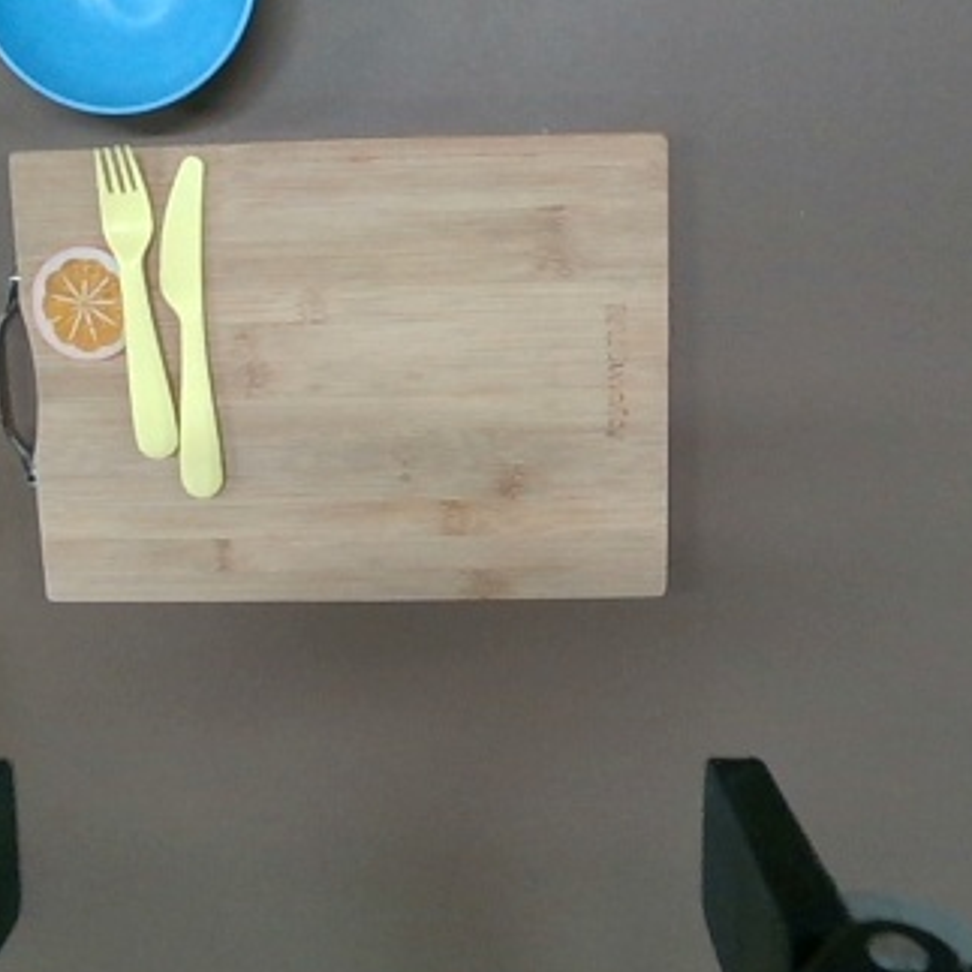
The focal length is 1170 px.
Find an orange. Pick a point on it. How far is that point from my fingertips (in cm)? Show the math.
Where the fingertips would meet: pixel (364, 784), depth: about 16.4 cm
Orange: pixel (76, 287), depth: about 58.8 cm
Ahead = object depth - fingertip depth = 58.8 - 16.4 = 42.4 cm
Right of the fingertips: about -17.2 cm
Down from the fingertips: about -9.0 cm
Total distance = sqrt(ahead^2 + right^2 + down^2) = sqrt(42.4^2 + (-17.2)^2 + (-9.0)^2) = 46.6 cm
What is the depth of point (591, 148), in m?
0.57
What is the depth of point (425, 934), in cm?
65.5
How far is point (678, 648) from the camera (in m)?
0.62
